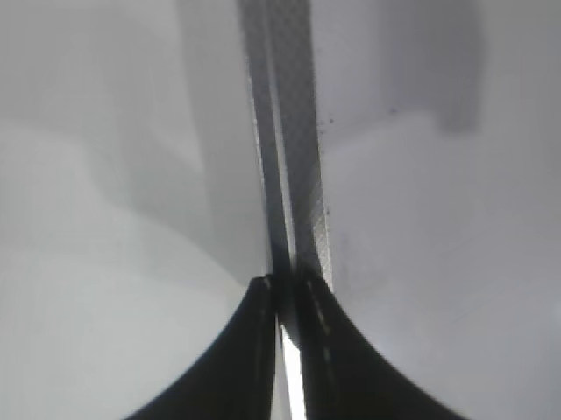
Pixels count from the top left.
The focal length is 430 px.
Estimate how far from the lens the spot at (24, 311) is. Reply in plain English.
The spot at (24, 311) sits 12.4 centimeters from the camera.
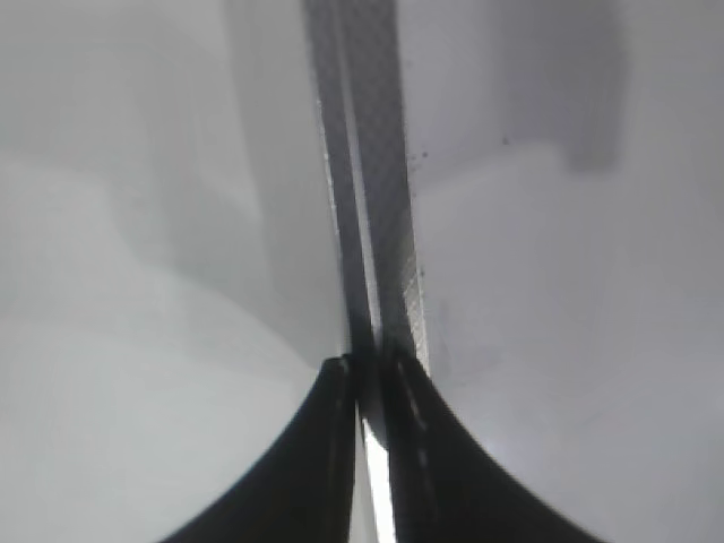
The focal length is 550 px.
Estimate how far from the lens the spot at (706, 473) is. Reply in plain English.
The spot at (706, 473) sits 14.2 centimeters from the camera.
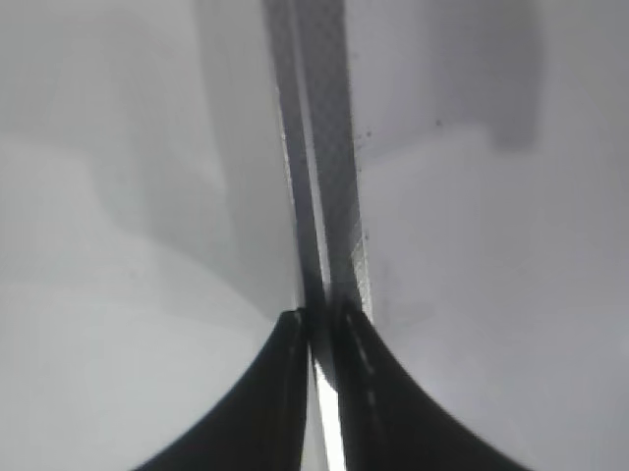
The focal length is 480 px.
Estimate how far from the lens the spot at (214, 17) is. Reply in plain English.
The spot at (214, 17) sits 10.5 centimeters from the camera.
